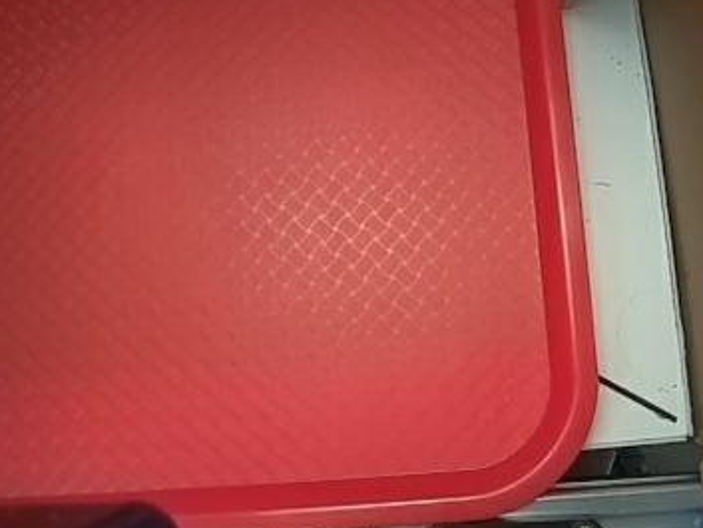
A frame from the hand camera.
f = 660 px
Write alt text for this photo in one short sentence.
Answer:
Close view of a rounded corner of a red tray lying over a pale surface.
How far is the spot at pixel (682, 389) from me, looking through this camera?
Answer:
27.7 cm.
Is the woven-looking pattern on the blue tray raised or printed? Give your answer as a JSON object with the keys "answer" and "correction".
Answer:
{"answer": "It looks like a raised or embossed texture that catches the light.", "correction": "The tray is red, not blue."}
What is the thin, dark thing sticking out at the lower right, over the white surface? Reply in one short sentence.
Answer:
It's a thin, straight black strip or stick, but I can't tell exactly what it is.
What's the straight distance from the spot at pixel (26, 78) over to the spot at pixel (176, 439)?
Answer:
19.1 cm.
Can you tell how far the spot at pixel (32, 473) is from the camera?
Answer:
30.3 cm.
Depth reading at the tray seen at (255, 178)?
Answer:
31.2 cm.
